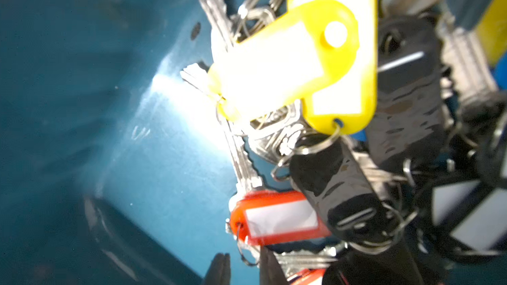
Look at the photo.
Operator: If the screen darkens row by row starting at the bottom, which of the keys at column 273, row 140 or the red tag at column 277, row 217 goes dark first?
[a] the red tag [b] the keys
Robot: a
Operator: One statement says the storage box at column 30, row 74 is right of the image centre; another says it is left. Which should be accepted, the first or the second?
[a] the second [b] the first
Robot: a
